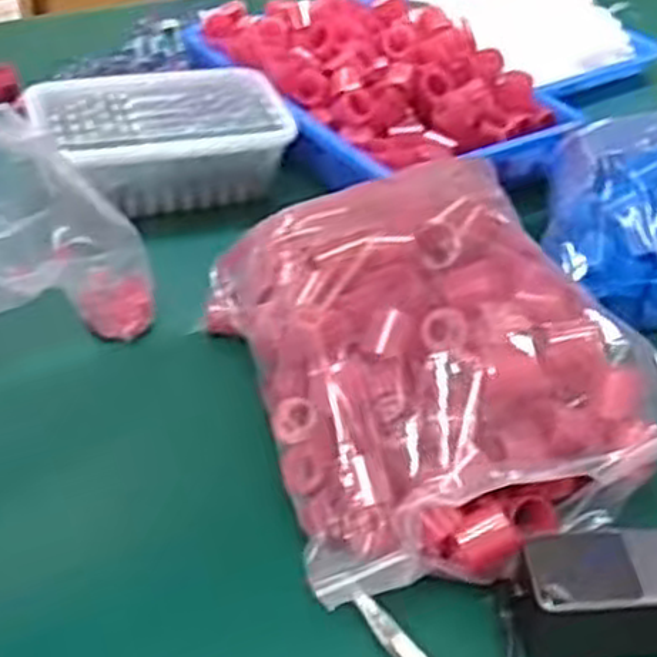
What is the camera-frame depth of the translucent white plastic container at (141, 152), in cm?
88.5
